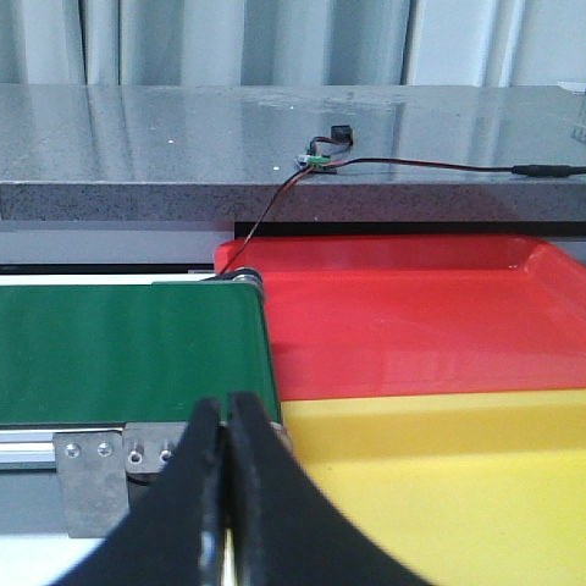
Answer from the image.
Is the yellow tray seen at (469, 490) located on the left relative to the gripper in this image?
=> No.
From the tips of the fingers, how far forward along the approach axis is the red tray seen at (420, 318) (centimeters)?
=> 38.0 centimeters.
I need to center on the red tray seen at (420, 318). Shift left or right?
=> Right.
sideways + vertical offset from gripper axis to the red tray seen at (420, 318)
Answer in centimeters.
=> Right 16.7 centimeters, then down 14.4 centimeters.
